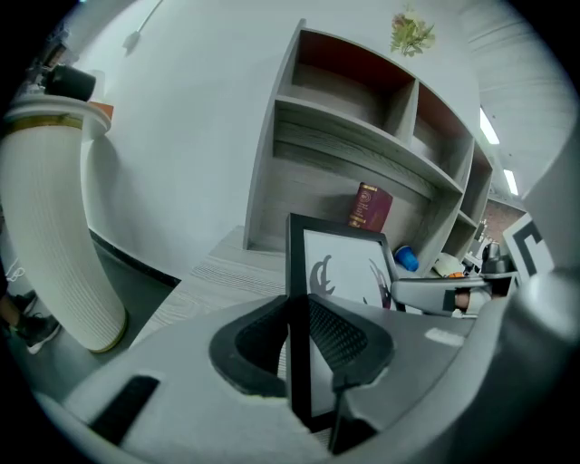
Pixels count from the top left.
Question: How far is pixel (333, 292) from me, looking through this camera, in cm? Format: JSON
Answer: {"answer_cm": 12.8}

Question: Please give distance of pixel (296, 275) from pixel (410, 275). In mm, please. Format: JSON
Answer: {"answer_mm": 500}

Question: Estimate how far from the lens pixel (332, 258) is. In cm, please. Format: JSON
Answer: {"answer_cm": 14.2}

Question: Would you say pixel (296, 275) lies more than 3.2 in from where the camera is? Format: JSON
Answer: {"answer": true}

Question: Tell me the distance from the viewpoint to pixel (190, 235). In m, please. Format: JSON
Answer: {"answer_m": 0.450}

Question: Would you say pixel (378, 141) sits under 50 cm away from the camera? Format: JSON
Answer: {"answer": true}

